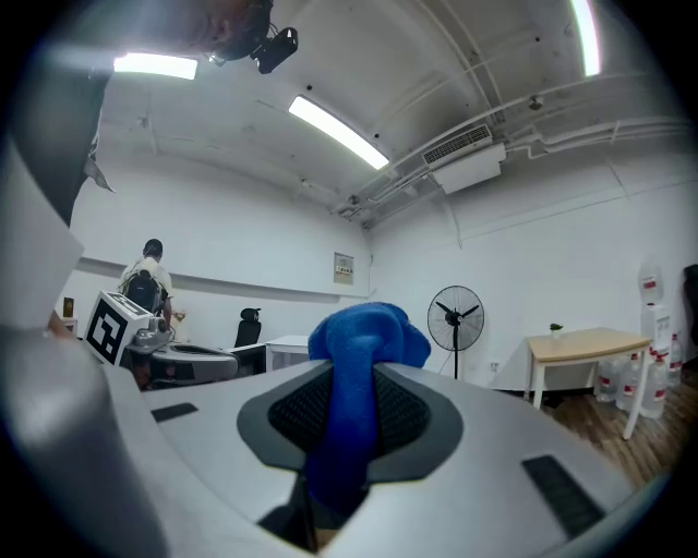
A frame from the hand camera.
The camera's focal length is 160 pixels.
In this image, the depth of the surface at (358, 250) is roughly 3.29 m.
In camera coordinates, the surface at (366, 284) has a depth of 3.29 m.
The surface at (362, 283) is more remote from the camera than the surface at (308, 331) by 0.78 m.
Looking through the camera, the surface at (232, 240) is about 1.83 m away.
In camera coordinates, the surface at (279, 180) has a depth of 2.22 m.
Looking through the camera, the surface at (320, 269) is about 2.65 m away.
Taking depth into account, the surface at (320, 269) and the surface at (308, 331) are 1.01 m apart.
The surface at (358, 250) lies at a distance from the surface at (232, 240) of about 2.22 m.
